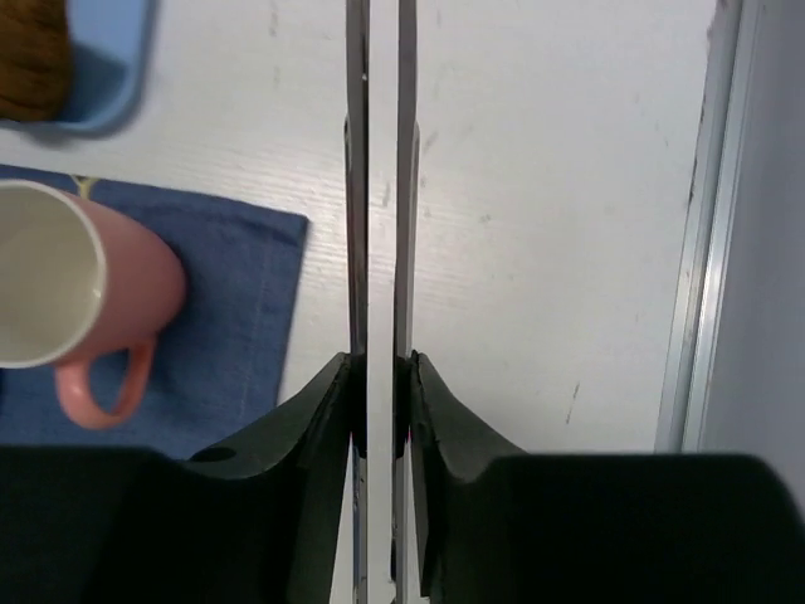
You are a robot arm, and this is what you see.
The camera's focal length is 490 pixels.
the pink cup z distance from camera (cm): 26
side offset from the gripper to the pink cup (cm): 18 left
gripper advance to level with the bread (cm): 19
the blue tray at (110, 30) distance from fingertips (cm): 31
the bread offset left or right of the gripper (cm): 19 left
